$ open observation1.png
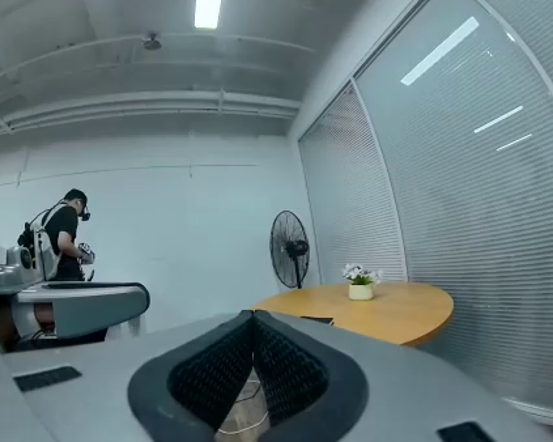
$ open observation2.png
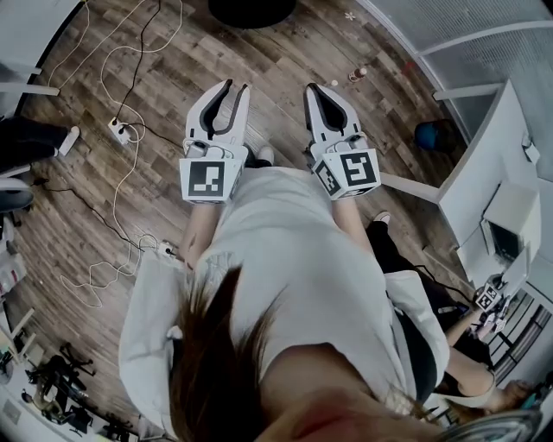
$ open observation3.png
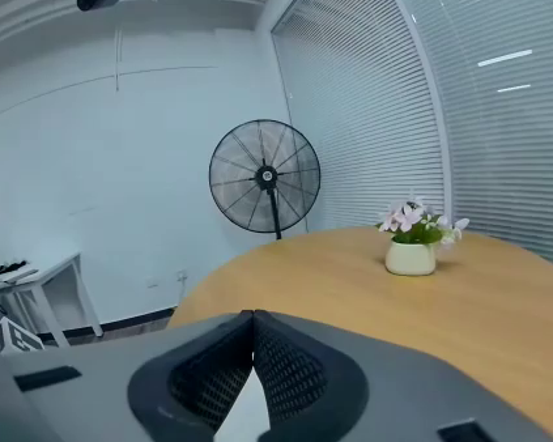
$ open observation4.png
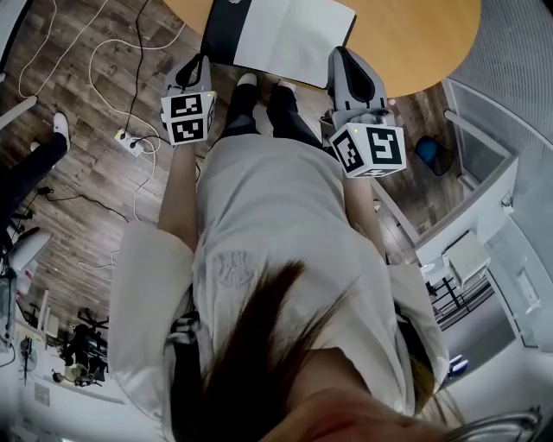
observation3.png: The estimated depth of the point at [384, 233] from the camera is 0.8 m.
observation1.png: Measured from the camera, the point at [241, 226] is 2.3 m away.
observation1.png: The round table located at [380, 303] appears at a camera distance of 0.9 m.
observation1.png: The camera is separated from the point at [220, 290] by 2.1 m.
